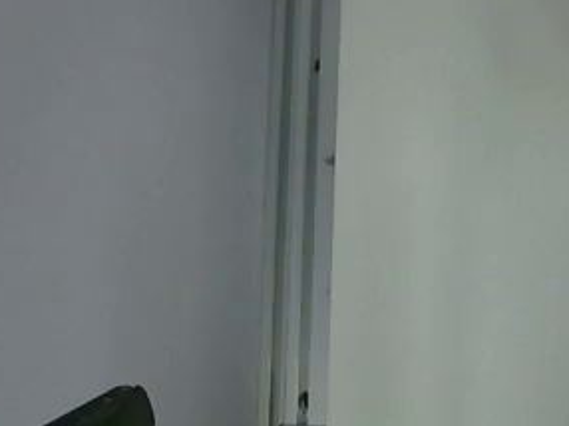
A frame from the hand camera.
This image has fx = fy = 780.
> Tell me the distance between point (x=384, y=94) and point (x=36, y=110).
[a] 213 millimetres
[b] 398 millimetres
[a] 213 millimetres
> Estimate the distance from the camera to point (x=434, y=78).
[a] 277 millimetres
[b] 493 millimetres
[b] 493 millimetres
> Quick check: how far is point (x=434, y=78) from point (x=38, y=188)?
[a] 124 millimetres
[b] 342 millimetres
[c] 244 millimetres
[d] 174 millimetres
[c] 244 millimetres
